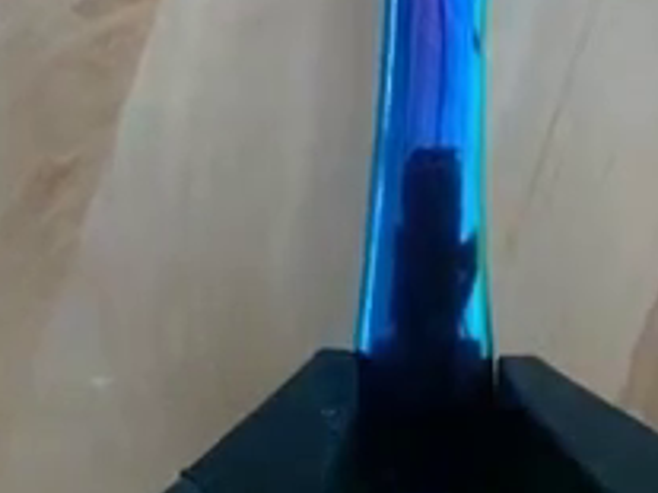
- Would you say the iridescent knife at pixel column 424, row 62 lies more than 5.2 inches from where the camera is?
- no
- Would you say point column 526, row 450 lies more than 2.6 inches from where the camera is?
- yes
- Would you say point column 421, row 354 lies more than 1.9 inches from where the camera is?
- yes
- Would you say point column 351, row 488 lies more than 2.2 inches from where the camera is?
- yes
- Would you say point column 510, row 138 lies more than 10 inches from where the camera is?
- no
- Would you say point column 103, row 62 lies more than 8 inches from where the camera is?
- no
